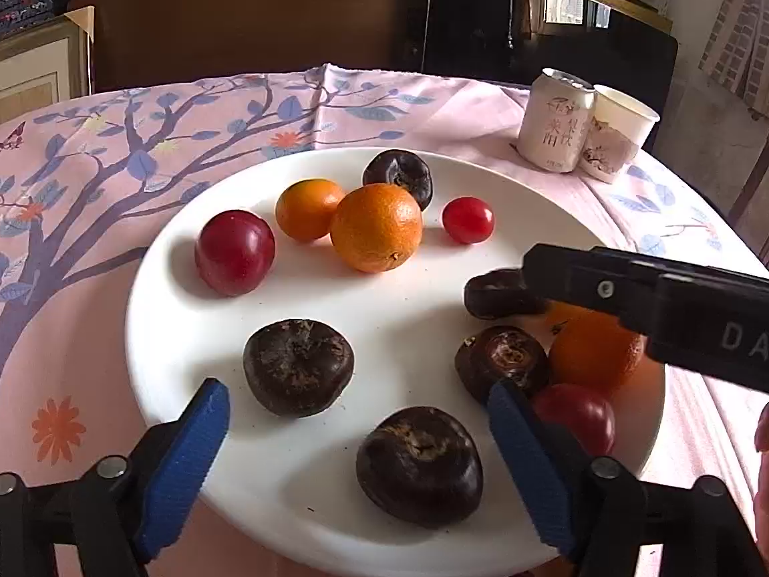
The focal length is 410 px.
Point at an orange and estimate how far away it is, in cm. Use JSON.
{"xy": [376, 230], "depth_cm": 19.3}
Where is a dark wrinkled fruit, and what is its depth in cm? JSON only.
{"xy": [417, 465], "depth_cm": 12.4}
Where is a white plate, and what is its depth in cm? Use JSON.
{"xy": [283, 477], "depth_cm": 13.4}
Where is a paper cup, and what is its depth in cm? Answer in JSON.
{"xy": [621, 122], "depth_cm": 30.4}
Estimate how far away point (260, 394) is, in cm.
14.6
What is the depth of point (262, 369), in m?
0.15
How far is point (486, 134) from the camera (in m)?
0.39
